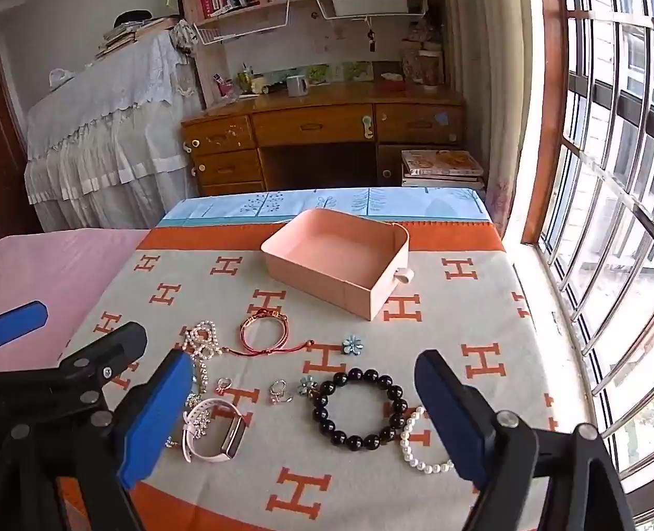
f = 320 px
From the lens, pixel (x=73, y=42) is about 115.8 cm away.
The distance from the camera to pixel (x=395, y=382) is 30.1 cm.
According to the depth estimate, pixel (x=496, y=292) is 37.1 cm from the camera.
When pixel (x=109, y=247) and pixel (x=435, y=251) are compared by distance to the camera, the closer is pixel (x=435, y=251).
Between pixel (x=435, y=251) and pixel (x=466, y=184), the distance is 57.4 cm.
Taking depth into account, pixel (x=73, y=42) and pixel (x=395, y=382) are 244.8 cm apart.
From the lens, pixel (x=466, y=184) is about 89.9 cm away.
